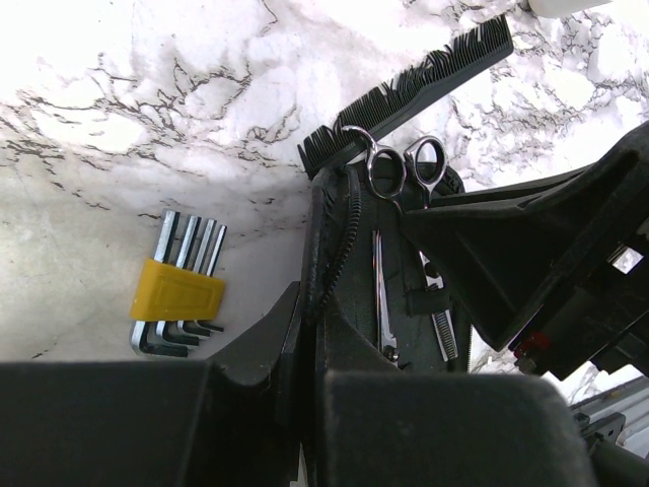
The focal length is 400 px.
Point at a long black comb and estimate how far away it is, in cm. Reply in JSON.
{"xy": [383, 109], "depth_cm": 20.3}
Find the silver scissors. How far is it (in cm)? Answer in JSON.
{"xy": [407, 161], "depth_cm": 21.2}
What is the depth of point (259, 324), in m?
0.102
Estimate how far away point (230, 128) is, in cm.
16.2
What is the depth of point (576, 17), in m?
0.292
